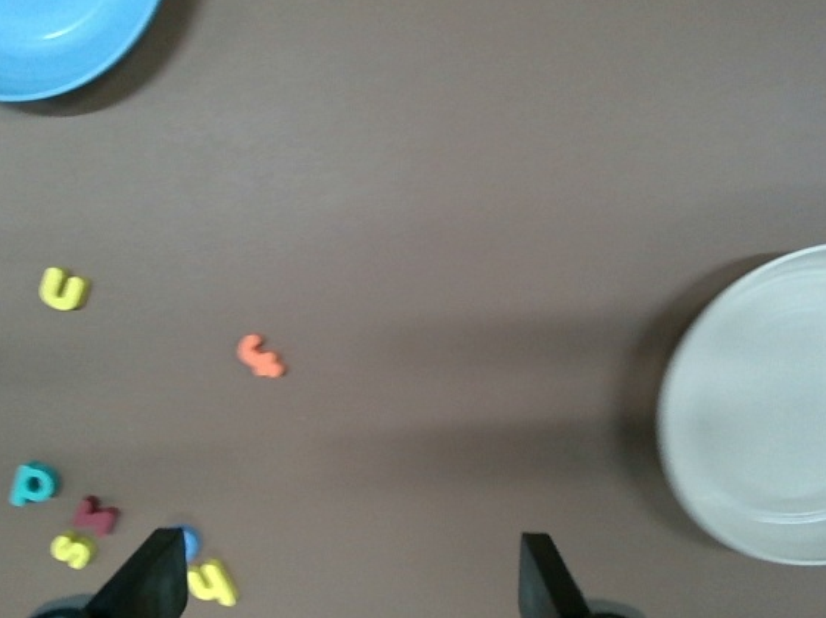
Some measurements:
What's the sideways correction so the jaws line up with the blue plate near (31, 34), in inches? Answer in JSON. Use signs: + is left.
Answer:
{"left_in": 8.1}
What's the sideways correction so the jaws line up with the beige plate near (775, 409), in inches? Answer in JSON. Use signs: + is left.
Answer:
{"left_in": -9.8}
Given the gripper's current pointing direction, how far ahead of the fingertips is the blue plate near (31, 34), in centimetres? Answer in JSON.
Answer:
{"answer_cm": 20.4}
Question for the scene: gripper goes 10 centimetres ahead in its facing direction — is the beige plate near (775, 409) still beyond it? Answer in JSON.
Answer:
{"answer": true}
